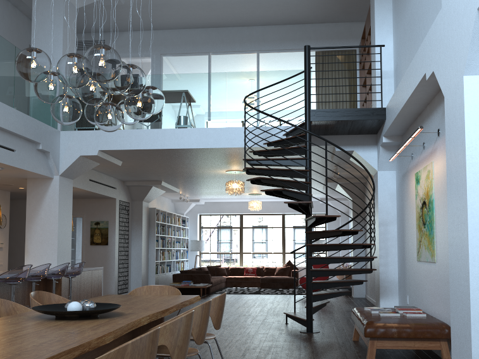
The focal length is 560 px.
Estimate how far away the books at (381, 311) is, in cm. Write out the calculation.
Edge pixels: (370, 311), (391, 311)
Real size: about 25.5 cm
Apparent size = 391 - 370 = 21 px
Distance from the camera = focal length * real size / apparent size = 560 * 25.5 / 21 = 680.0 cm
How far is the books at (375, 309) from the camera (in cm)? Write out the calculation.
Edge pixels: (363, 308), (384, 309)
Real size: about 26.2 cm
Apparent size = sqrt((384 - 363)^2 + (309 - 308)^2) = 21 px
Distance from the camera = focal length * real size / apparent size = 560 * 26.2 / 21 = 698.7 cm
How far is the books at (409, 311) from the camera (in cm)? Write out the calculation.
Edge pixels: (395, 310), (422, 311)
Real size: about 33.1 cm
Apparent size = sqrt((422 - 395)^2 + (311 - 310)^2) = 27 px
Distance from the camera = focal length * real size / apparent size = 560 * 33.1 / 27 = 686.5 cm
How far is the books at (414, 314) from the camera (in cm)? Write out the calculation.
Edge pixels: (403, 315), (426, 314)
Real size: about 26.6 cm
Apparent size = sqrt((426 - 403)^2 + (315 - 314)^2) = 23 px
Distance from the camera = focal length * real size / apparent size = 560 * 26.6 / 23 = 647.7 cm
